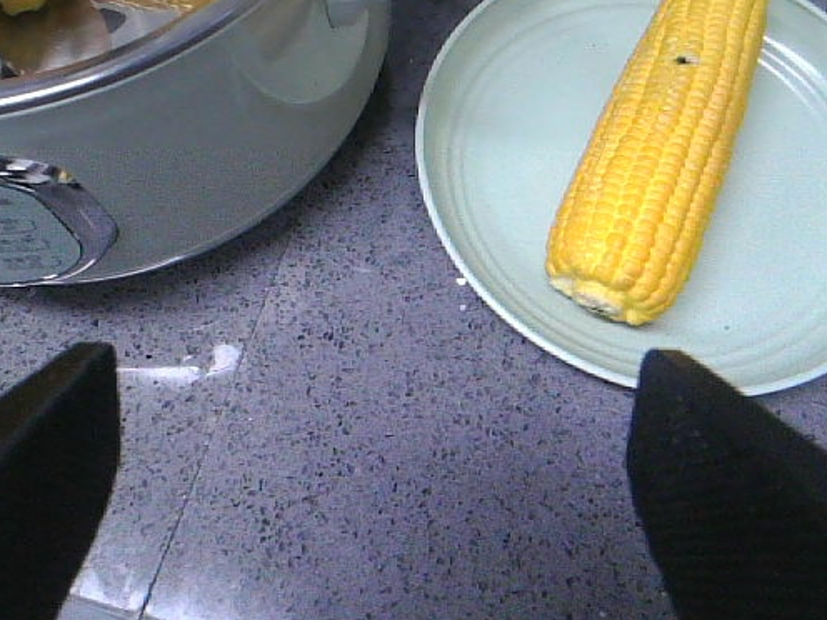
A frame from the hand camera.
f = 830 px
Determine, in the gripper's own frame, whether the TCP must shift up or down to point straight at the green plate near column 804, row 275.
down
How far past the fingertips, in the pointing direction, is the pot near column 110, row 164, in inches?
about 5.0 in
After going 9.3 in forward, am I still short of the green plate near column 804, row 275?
no
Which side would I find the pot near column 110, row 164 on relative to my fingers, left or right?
left
